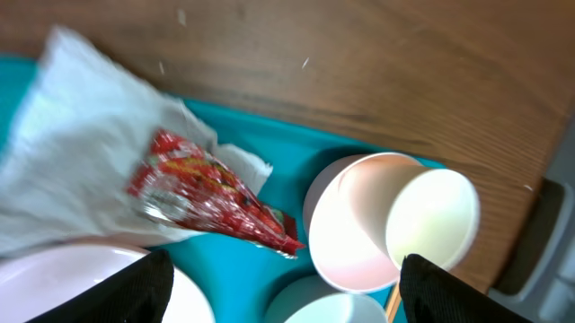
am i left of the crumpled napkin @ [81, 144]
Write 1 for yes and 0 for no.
0
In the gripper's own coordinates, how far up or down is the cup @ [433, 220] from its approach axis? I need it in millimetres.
47mm down.
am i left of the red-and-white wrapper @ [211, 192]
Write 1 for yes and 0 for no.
0
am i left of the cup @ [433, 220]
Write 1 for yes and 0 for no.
1
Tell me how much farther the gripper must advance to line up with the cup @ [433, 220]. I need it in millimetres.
Approximately 86mm.
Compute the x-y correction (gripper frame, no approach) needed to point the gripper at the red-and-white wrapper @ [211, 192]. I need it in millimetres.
53mm to the left, 35mm down.
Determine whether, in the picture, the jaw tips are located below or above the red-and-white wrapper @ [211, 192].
Below.
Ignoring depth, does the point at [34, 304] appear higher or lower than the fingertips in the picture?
Lower.
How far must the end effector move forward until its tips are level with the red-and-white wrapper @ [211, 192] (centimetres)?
Approximately 10.1cm.
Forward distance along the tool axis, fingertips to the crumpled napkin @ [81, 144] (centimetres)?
Approximately 10.6cm.
